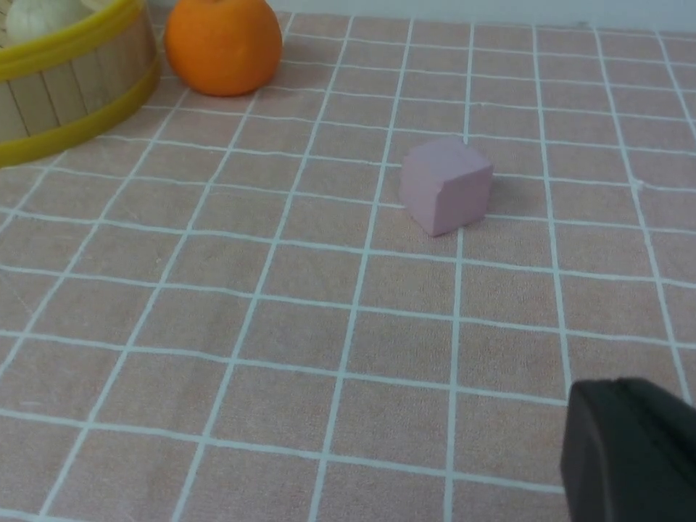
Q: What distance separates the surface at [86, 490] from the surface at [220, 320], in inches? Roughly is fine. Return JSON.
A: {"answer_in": 4}
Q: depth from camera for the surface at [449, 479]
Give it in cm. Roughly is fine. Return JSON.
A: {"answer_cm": 25}
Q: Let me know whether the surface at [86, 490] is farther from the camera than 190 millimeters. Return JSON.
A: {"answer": true}
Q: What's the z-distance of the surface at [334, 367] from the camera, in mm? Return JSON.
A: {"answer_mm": 288}
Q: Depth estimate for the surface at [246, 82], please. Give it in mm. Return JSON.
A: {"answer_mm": 453}
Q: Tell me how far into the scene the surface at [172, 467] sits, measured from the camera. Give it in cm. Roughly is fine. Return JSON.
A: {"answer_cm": 25}
